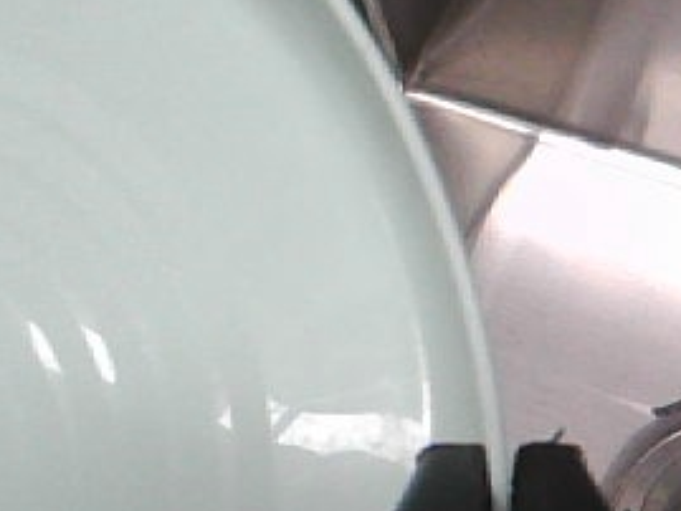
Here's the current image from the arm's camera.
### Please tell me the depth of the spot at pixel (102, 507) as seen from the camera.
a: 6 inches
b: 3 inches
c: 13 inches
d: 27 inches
a

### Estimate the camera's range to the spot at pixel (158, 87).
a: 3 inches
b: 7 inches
b

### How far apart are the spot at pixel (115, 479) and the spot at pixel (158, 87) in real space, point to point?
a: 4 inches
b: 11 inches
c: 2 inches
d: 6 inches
c

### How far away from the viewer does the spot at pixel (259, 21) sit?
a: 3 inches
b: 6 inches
b

